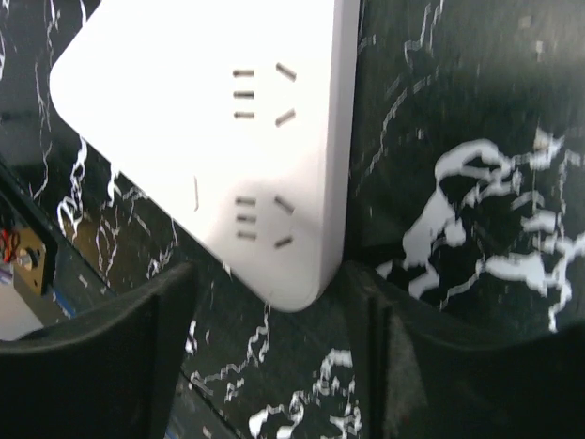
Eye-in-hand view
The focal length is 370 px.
Measure the straight-line distance from point (33,347) to the white socket near (223,128).
[1] 19 inches
[2] 11 inches
[3] 6 inches
[4] 3 inches
=> 4
Tell me the distance from the viewpoint to point (156,297).
[1] 3 inches
[2] 4 inches
=> 2
From where this photo was taken, how far away is point (192,102)?
[1] 8 inches
[2] 5 inches
=> 2
